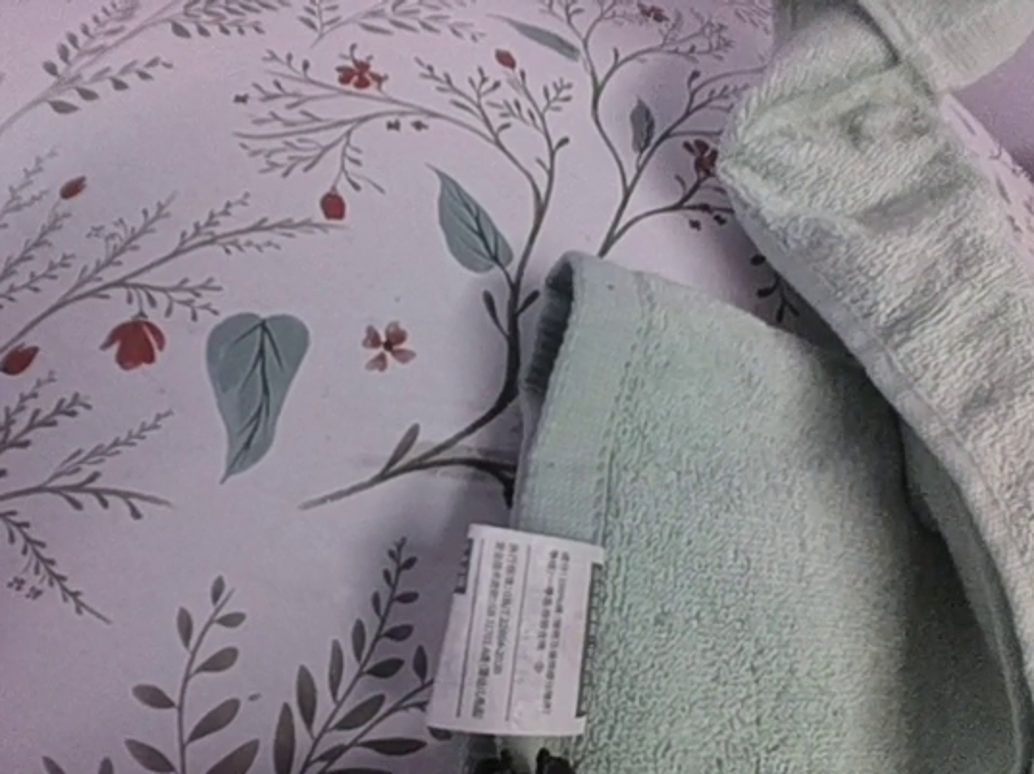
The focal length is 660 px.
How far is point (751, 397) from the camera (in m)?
0.134
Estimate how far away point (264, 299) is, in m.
0.120
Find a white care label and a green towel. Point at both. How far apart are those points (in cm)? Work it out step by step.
White care label: at (509, 678), depth ≈ 9.1 cm
Green towel: at (842, 659), depth ≈ 12.2 cm
Offset across the image ≈ 7.0 cm
Depth offset = 12.2 − 9.1 = 3.1 cm
Total distance = √(offset across the image² + depth offset²) = √(7.0² + 3.1²) = 7.7 cm
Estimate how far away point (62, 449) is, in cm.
9.6
